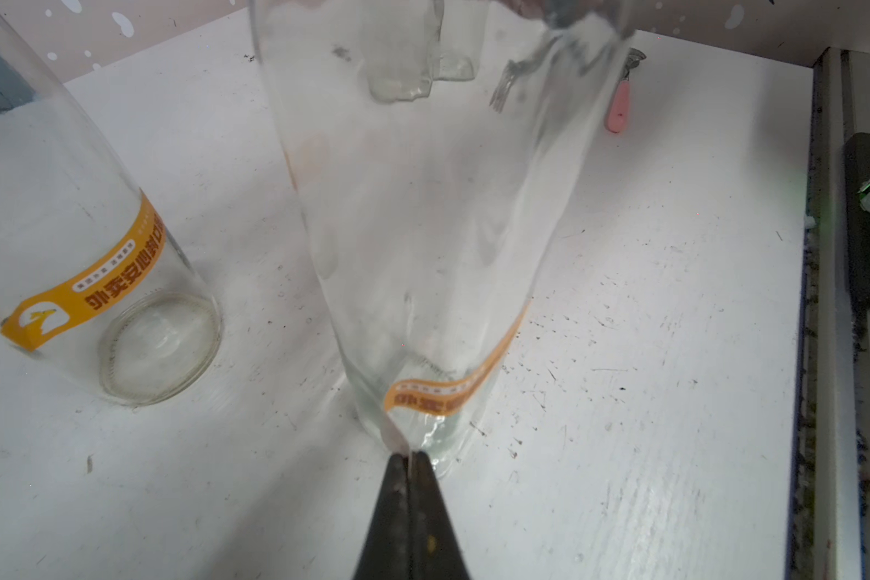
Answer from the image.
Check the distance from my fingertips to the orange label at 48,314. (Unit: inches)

5.5

